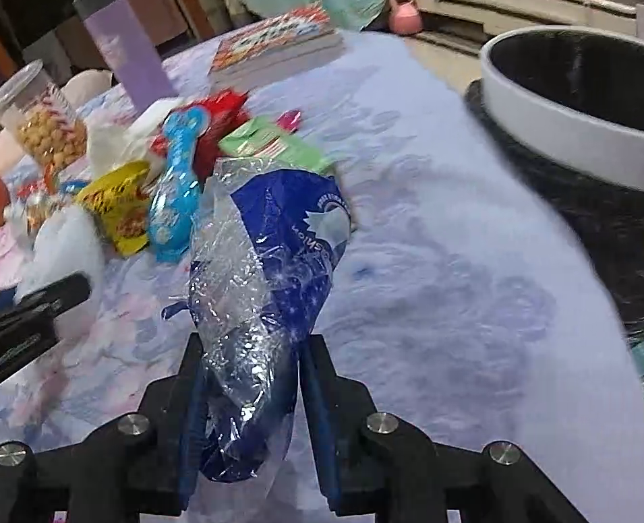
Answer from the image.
Who is nearer to the camera, the point at <109, 21> or the point at <255, 247>? Reply in plain English. The point at <255, 247>, I think.
Who is nearer to the camera, the point at <253, 420> or the point at <486, 383>? Reply in plain English. The point at <253, 420>, I think.
Who is nearer to the camera, the point at <257, 333> or the point at <425, 27>? Reply in plain English. The point at <257, 333>, I think.
So how far away from us is the point at <336, 438> in this picture (centimetres)? Round it. Reply in plain English. Approximately 8cm.
Can you estimate how far the point at <257, 333> is from the point at <486, 383> (centimetres)? Round it. Reply in plain English. Approximately 9cm.
How far are the point at <109, 21> and the point at <255, 247> from each other (centimetres)? Round it. Reply in plain English. Estimated: 46cm.
